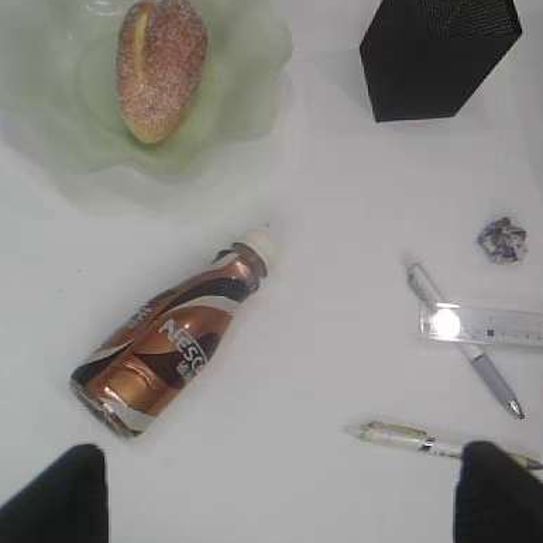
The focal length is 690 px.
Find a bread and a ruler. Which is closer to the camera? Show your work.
Bread: pixel (161, 57), depth ≈ 47.6 cm
Ruler: pixel (533, 332), depth ≈ 53.5 cm
Depths: 47.6 < 53.5
Answer: bread
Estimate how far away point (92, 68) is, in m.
0.529
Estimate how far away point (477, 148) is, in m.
0.578
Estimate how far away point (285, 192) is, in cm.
53.5
